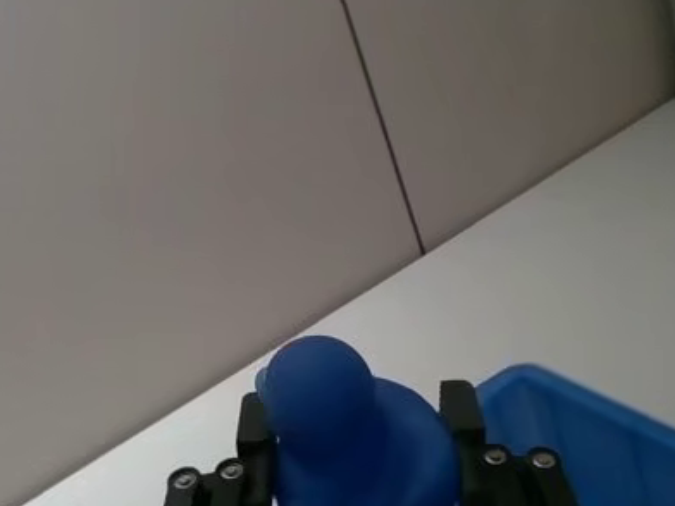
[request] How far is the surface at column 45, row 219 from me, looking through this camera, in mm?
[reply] Roughly 475mm
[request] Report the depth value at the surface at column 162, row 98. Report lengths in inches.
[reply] Roughly 19.9in
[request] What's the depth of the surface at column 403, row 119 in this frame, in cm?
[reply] Roughly 63.1cm
